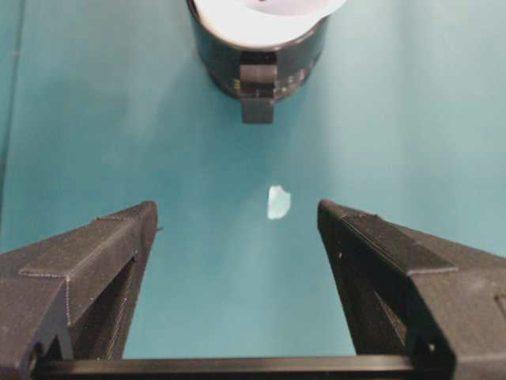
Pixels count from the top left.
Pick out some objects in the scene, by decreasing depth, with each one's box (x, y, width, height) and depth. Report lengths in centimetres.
- small white scrap: [267, 185, 24, 35], 27.4 cm
- black and white mug: [187, 0, 159, 124], 22.7 cm

